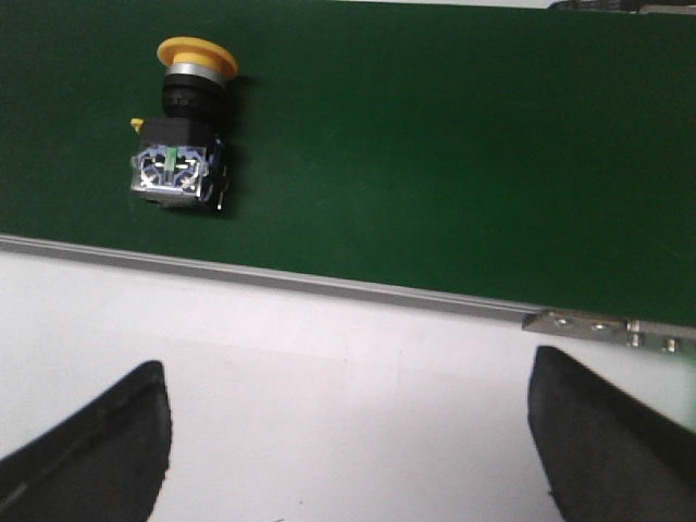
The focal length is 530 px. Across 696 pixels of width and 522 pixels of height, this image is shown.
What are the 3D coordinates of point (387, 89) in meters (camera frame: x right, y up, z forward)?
(0.022, 0.081, 0.274)

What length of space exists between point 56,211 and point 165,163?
0.076 meters

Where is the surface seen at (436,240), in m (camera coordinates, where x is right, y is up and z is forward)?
(0.043, 0.004, 0.252)

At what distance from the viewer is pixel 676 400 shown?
287mm

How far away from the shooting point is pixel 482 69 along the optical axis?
27.0cm

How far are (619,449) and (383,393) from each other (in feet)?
0.757

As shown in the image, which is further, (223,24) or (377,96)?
(223,24)

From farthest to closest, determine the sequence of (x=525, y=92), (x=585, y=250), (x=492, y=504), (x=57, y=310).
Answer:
(x=57, y=310)
(x=492, y=504)
(x=525, y=92)
(x=585, y=250)

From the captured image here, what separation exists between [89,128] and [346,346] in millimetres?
185

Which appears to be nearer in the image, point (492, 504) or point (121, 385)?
point (121, 385)

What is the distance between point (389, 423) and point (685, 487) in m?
0.246

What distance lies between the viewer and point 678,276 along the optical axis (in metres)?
0.235

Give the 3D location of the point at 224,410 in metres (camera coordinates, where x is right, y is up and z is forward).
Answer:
(-0.070, -0.095, 0.314)

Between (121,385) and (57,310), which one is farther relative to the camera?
(57,310)

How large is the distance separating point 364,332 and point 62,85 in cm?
21.8

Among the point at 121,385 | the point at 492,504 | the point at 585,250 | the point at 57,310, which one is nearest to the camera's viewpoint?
the point at 121,385

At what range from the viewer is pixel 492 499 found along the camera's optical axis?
0.939 feet

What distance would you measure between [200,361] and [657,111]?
0.910 feet

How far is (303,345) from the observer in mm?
318

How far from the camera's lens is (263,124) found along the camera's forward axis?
27.8cm

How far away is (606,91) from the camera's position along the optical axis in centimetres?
26.0

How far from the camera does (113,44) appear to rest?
11.81 inches

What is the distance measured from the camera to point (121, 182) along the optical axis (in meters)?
0.279
